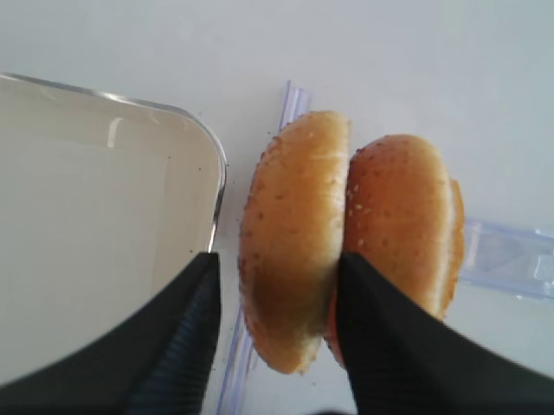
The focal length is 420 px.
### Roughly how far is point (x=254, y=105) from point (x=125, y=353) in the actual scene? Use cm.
Around 16.3 cm, point to point.

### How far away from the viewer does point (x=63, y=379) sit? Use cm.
Depth: 6.1 cm.

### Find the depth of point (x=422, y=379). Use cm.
I'd say 6.1 cm.

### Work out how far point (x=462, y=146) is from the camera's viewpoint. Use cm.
That's 21.7 cm.

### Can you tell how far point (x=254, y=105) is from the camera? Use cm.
Point (x=254, y=105) sits about 21.7 cm away.

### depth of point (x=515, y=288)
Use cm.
Roughly 22.6 cm.

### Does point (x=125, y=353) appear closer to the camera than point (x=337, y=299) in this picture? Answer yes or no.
Yes.

